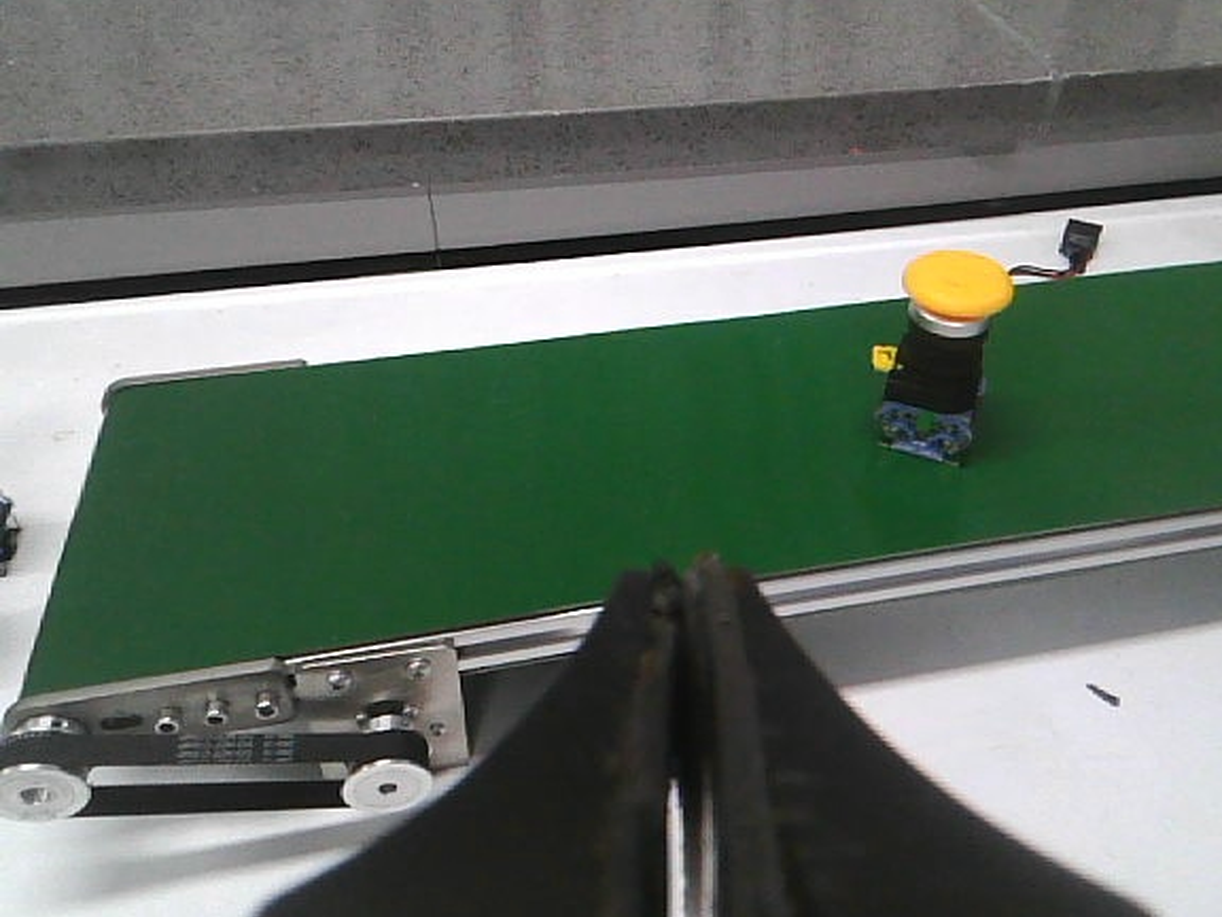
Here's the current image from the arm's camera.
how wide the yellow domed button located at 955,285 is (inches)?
Looks like 1.5in.
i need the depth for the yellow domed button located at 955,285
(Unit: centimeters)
Its depth is about 36.4cm.
